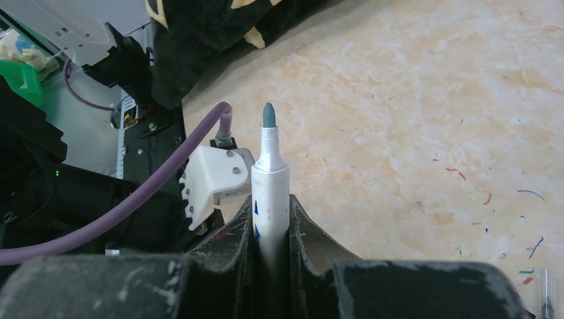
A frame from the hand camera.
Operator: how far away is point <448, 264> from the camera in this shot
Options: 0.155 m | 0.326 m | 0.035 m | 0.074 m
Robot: 0.035 m
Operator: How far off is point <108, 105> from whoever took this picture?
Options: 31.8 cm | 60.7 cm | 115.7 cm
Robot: 60.7 cm
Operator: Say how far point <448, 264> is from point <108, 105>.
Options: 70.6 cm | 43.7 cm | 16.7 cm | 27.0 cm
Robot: 70.6 cm
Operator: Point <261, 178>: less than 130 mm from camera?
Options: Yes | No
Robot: Yes
